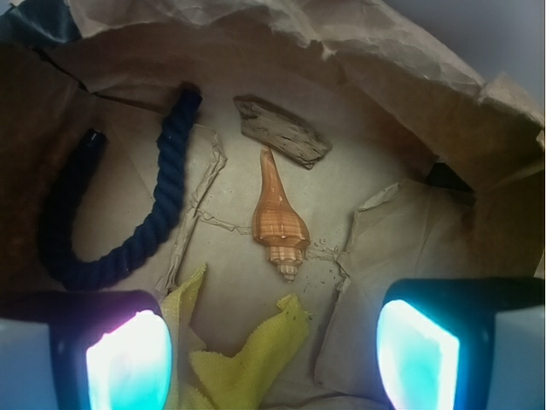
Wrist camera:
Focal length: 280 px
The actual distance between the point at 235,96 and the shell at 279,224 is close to 8.5 cm.
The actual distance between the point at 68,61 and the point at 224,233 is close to 13.3 cm.
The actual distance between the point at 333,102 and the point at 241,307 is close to 14.0 cm.
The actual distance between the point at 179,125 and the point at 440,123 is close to 13.6 cm.
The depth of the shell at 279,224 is 16.1 cm.
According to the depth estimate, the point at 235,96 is 17.6 cm from the camera.
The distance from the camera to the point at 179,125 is 16.7 cm.
